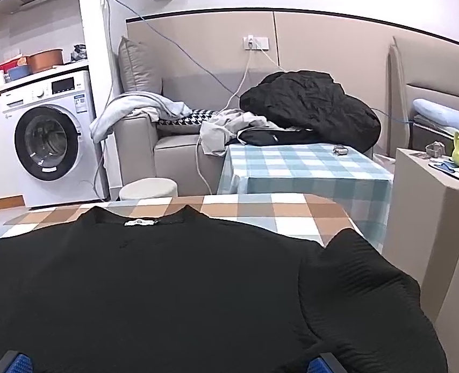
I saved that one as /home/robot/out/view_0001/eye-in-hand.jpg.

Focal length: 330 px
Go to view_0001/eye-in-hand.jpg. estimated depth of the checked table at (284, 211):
0.61 metres.
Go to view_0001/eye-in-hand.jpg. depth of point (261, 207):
0.64 metres.
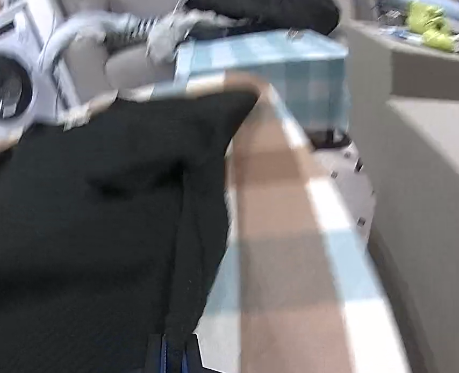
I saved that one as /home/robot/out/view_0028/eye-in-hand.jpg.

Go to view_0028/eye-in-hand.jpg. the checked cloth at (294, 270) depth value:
0.23 metres.
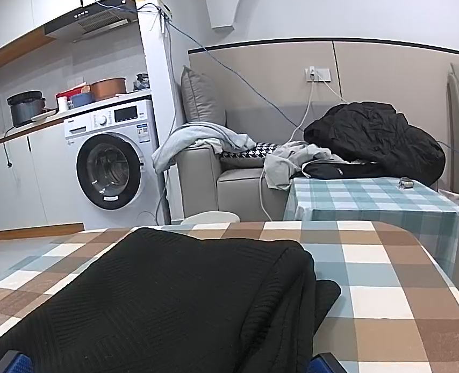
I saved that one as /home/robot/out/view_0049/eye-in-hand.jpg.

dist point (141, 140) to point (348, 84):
1.71 metres.
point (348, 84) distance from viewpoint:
2.53 metres.
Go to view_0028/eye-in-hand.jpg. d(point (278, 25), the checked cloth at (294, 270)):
1.62 metres.
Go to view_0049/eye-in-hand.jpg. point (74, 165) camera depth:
2.26 metres.
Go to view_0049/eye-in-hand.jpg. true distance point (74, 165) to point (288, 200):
1.57 metres.
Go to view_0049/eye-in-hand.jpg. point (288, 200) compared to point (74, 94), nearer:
Point (288, 200).
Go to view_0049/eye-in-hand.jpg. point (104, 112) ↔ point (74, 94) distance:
0.47 metres.
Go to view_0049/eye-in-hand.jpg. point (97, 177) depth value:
2.23 metres.
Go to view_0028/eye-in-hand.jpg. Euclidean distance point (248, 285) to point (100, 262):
0.12 metres.
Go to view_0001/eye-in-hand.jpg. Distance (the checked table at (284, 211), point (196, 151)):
1.25 metres.
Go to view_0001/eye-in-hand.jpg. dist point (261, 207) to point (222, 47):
2.26 metres.
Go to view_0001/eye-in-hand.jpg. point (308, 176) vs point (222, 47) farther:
Point (222, 47).
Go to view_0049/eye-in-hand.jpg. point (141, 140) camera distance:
2.09 metres.
